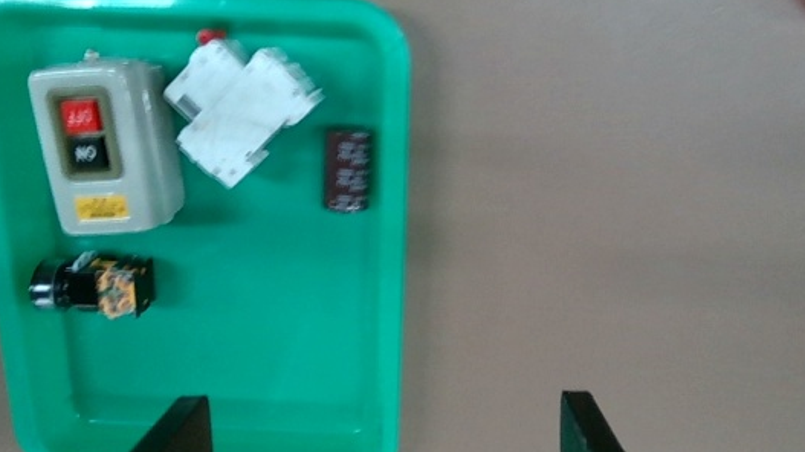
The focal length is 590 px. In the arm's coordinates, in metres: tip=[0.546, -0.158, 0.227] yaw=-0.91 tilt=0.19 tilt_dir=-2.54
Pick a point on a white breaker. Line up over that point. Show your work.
White breaker: pixel (237, 112)
Spot straight below the gripper: (414, 177)
Offset right in the image ~ -0.100 m
Offset up in the image ~ 0.050 m
Image right, in the arm's axes = (cos(yaw), sin(yaw)) = (cos(-0.91), sin(-0.91)) = (0.614, -0.790)
Image up, in the arm's axes = (-sin(yaw), cos(yaw)) = (0.790, 0.614)
Move = offset right * image right + offset up * image up = -0.100 * (0.614, -0.790) + 0.050 * (0.790, 0.614) = (-0.022, 0.110) m
Goal = tip + move = (0.546, -0.158) + (-0.022, 0.110) = (0.524, -0.048) m
Distance to move = sqrt((-0.022)**2 + 0.110**2) = 0.112 m
Lined up before the move (within 0.02 m)? 0.112 >= 0.02, so no
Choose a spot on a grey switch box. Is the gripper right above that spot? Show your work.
Grey switch box: pixel (103, 142)
Spot straight below the gripper: (414, 177)
Offset right in the image ~ -0.173 m
Offset up in the image ~ 0.037 m
Image right, in the arm's axes = (cos(yaw), sin(yaw)) = (cos(-0.91), sin(-0.91)) = (0.614, -0.790)
Image up, in the arm's axes = (-sin(yaw), cos(yaw)) = (0.790, 0.614)
Move = offset right * image right + offset up * image up = -0.173 * (0.614, -0.790) + 0.037 * (0.790, 0.614) = (-0.077, 0.159) m
Goal = tip + move = (0.546, -0.158) + (-0.077, 0.159) = (0.469, 0.001) m
Distance to move = sqrt((-0.077)**2 + 0.159**2) = 0.177 m
Lined up (within 0.02 m)? 0.177 >= 0.02, so no
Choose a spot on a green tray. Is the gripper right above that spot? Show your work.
Green tray: pixel (237, 388)
Spot straight below the gripper: (414, 177)
Offset right in the image ~ -0.133 m
Offset up in the image ~ -0.159 m
Image right, in the arm's axes = (cos(yaw), sin(yaw)) = (cos(-0.91), sin(-0.91)) = (0.614, -0.790)
Image up, in the arm's axes = (-sin(yaw), cos(yaw)) = (0.790, 0.614)
Move = offset right * image right + offset up * image up = -0.133 * (0.614, -0.790) + (-0.159) * (0.790, 0.614) = (-0.207, 0.007) m
Goal = tip + move = (0.546, -0.158) + (-0.207, 0.007) = (0.339, -0.151) m
Distance to move = sqrt((-0.207)**2 + 0.007**2) = 0.207 m
Lined up (within 0.02 m)? 0.207 >= 0.02, so no
